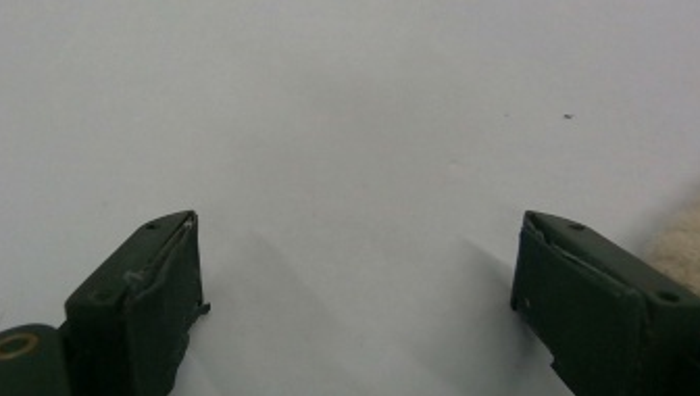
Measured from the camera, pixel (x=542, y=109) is 137 millimeters away.
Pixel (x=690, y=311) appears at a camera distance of 62 millimeters.
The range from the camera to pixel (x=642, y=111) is 139 millimeters.
